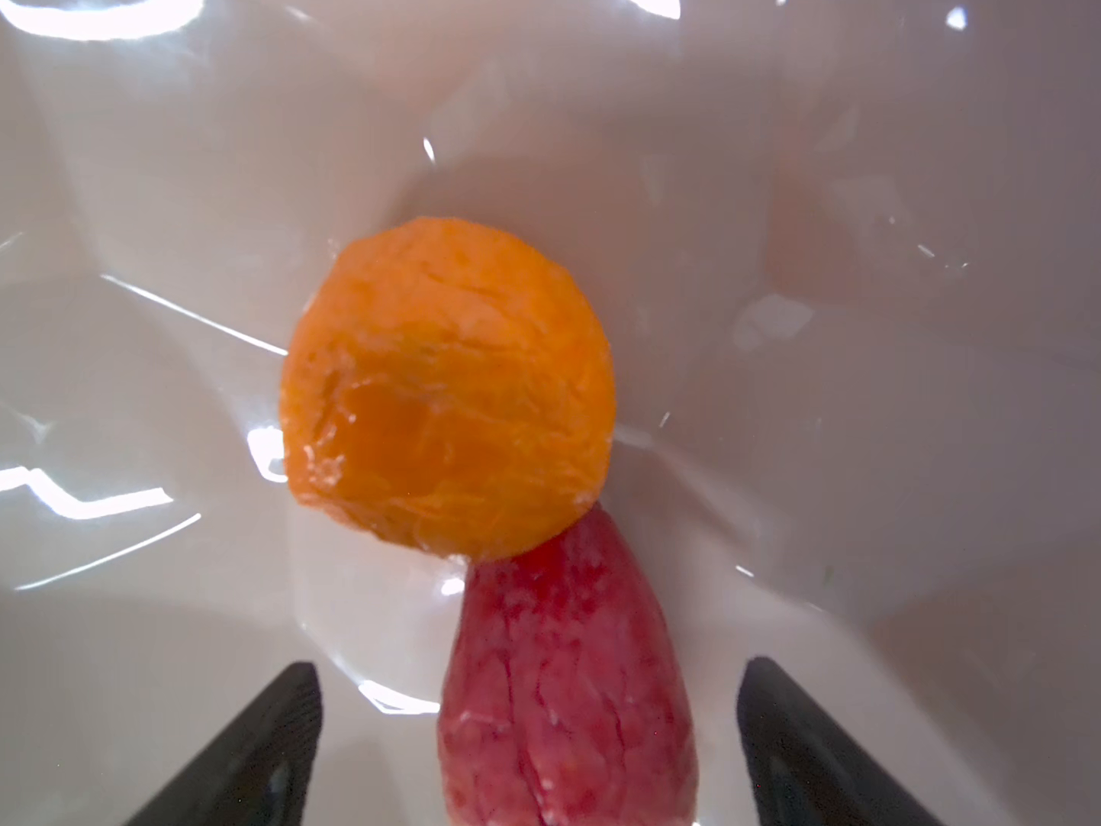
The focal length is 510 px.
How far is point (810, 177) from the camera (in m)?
0.079
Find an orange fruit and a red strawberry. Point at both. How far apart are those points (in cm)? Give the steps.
Orange fruit: pixel (445, 391), depth ≈ 7.6 cm
Red strawberry: pixel (564, 709), depth ≈ 8.8 cm
Gap across the image ≈ 5.4 cm
Depth gap = 8.8 - 7.6 = 1.2 cm
Straight-line distance = √(gap across the image² + depth gap²) = √(5.4² + 1.2²) = 5.5 cm
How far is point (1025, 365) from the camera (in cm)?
7.7
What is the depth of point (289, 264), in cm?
9.9
